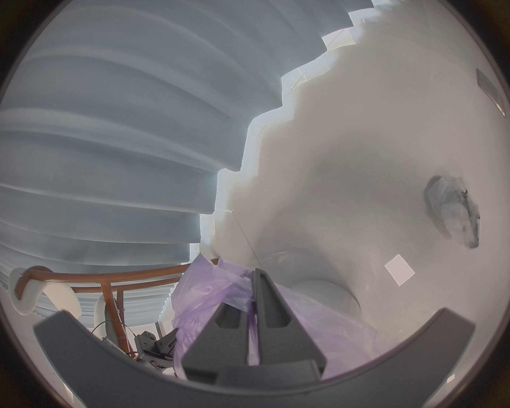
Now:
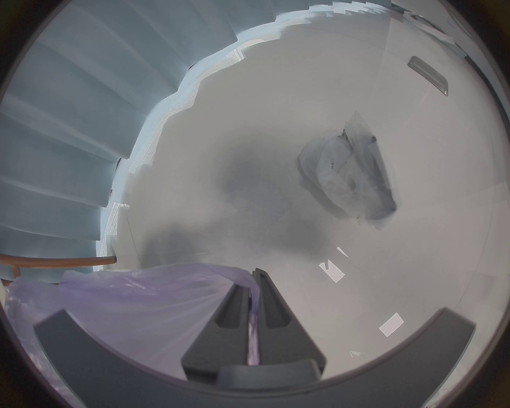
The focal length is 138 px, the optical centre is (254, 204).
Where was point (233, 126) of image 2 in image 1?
[371, 155]
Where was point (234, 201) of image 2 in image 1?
[381, 225]
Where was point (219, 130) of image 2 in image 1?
[357, 157]
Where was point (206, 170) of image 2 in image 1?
[352, 195]
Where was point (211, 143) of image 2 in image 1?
[352, 169]
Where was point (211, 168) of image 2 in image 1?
[356, 194]
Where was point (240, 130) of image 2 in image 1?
[379, 160]
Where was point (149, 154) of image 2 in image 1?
[266, 169]
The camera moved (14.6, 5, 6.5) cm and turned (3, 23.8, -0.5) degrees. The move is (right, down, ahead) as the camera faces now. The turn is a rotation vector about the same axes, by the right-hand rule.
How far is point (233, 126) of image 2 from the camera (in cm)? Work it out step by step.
In image 1: (371, 155)
Lens distortion: too large to triangulate
Depth ~ 20.0 cm
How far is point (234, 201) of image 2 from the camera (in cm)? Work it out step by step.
In image 1: (381, 225)
Lens distortion: too large to triangulate
Depth ~ 17.8 cm
